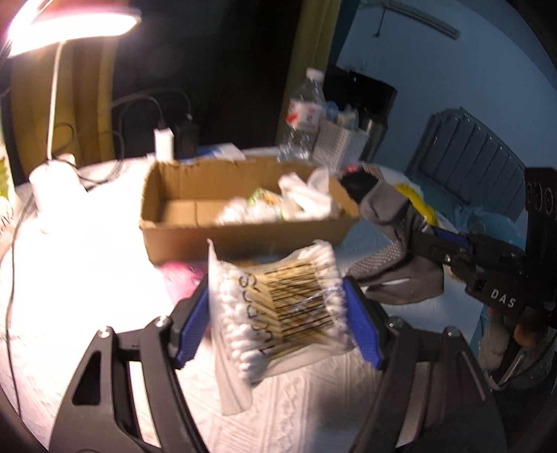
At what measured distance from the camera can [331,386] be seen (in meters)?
0.158

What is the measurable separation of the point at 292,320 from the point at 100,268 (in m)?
0.230

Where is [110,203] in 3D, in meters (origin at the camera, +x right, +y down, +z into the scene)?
(-0.259, -0.034, 0.258)

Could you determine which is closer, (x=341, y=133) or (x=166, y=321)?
(x=166, y=321)

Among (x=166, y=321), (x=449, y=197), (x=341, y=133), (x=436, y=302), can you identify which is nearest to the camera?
(x=166, y=321)

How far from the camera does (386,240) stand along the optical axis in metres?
0.350

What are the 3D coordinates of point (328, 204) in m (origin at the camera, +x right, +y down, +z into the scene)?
(0.063, -0.025, 0.253)

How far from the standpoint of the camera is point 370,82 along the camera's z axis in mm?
1412

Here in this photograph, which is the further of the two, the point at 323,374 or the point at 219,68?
the point at 219,68

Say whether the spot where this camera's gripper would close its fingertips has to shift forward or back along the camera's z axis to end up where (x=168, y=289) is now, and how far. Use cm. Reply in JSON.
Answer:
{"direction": "forward", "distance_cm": 4.3}

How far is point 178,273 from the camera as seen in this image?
18.3 cm

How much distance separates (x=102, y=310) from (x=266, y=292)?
188mm

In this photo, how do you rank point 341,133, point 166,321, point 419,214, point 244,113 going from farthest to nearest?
1. point 244,113
2. point 341,133
3. point 419,214
4. point 166,321

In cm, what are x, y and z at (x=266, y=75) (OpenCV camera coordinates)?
(-4.5, -67.0, 79.1)

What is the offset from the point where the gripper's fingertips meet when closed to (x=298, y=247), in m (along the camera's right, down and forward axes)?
(0.029, -0.005, 0.142)

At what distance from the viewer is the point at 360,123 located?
52.6cm

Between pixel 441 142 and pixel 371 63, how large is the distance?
101.5cm

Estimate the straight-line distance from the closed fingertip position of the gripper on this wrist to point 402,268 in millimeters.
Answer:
113

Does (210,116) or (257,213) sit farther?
(210,116)

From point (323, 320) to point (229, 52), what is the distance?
0.912 metres

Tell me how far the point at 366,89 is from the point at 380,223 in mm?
1899

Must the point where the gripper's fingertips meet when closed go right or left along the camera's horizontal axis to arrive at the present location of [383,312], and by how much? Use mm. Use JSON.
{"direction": "right", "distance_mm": 48}

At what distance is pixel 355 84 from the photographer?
1.490m

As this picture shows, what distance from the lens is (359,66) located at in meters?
1.521

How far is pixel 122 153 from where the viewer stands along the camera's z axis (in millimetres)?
309

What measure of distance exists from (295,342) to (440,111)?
2321 mm

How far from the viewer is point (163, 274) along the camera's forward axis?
0.184 meters
